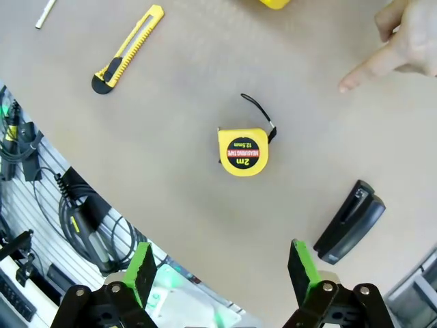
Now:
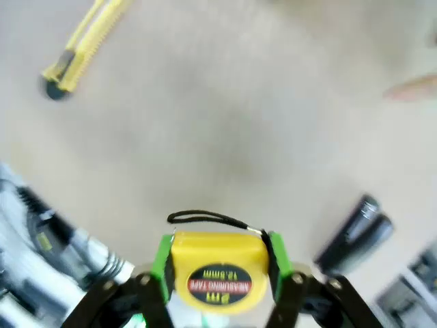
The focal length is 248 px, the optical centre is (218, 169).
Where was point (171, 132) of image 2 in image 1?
[188, 121]
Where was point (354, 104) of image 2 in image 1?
[340, 100]
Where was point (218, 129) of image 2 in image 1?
[225, 120]
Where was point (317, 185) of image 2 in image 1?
[311, 171]
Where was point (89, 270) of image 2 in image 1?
[111, 258]
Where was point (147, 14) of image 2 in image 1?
[172, 32]
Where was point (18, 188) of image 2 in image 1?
[55, 176]
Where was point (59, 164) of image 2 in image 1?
[97, 145]
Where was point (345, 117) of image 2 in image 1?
[332, 111]
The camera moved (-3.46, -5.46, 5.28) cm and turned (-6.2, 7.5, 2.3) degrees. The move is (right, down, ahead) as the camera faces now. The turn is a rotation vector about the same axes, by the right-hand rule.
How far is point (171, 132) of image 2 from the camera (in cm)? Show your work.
Same point in image 1: (188, 121)
Lens distortion: small
Corrected for the turn = (188, 121) rotated by (6.2, -7.5, -2.3) degrees = (150, 93)
Shift in y = 93 - 132 = -39 px
Pixels from centre = 93 - 169 = -76 px
Depth = (focal length * move down - pixels from centre * move ahead) / shift = (248 * (-5.46) - (-76) * 5.28) / (-39) = (-1354.08 - (-401.28)) / (-39) = -952.8 / (-39) = 24.4 cm
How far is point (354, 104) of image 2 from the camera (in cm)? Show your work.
Same point in image 1: (340, 100)
Lens distortion: too large to triangulate
Depth: about 23.8 cm
